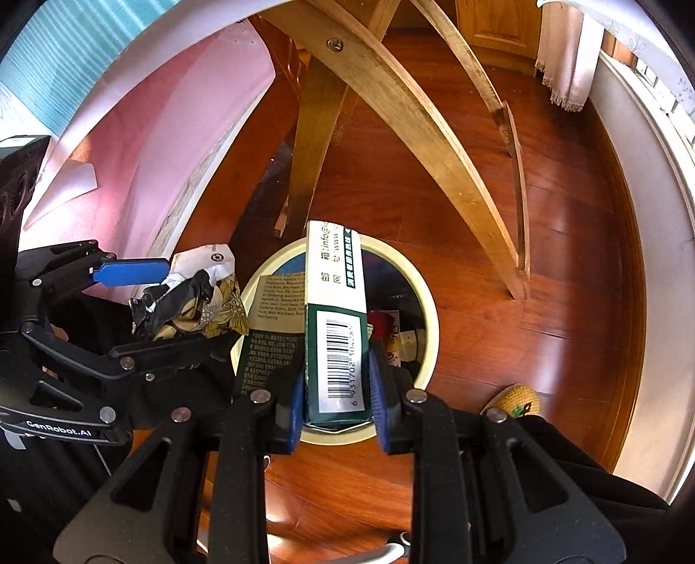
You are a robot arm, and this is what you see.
Check if the spot at (331, 178) is closer to camera than the spot at (441, 411).
A. No
B. Yes
A
Check if the spot at (332, 185) is closer to camera than the spot at (326, 80).
A. Yes
B. No
B
Check if the spot at (260, 404) is closer to camera than the spot at (424, 188).
A. No
B. Yes
B
Is the spot at (485, 361) nearer than 670 millimetres to the camera or not?
A. No
B. Yes
B
How far would I have to move to get from the spot at (485, 361) to the spot at (332, 185) in a straight line?
A. 320 millimetres
B. 192 millimetres
C. 533 millimetres
D. 115 millimetres
C
